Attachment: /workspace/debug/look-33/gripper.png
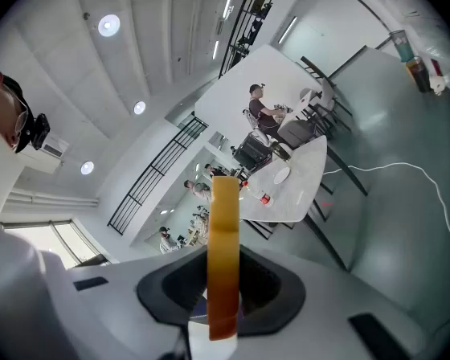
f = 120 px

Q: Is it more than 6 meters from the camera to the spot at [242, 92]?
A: no
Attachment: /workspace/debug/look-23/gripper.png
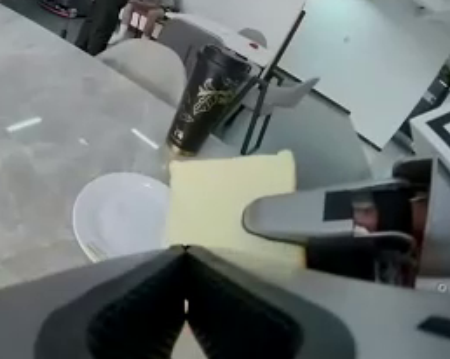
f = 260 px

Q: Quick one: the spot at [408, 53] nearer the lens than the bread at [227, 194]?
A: no
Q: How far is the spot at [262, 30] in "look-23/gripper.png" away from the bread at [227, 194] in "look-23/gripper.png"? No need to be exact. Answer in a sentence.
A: I'd say 2.8 meters.
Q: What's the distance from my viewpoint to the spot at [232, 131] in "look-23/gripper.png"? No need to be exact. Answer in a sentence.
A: It's about 2.3 meters away.
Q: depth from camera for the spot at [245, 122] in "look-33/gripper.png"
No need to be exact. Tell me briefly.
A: Looks like 4.0 meters.
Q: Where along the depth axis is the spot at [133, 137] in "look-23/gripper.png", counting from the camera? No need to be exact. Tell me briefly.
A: Maybe 0.4 meters.
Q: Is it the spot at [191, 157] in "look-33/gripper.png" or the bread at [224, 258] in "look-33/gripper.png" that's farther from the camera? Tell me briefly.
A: Looks like the spot at [191, 157] in "look-33/gripper.png".
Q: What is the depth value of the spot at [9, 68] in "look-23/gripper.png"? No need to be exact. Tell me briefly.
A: Depth: 0.4 meters.
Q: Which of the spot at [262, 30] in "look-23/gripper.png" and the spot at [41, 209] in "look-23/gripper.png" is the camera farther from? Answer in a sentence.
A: The spot at [262, 30] in "look-23/gripper.png" sits farther back.
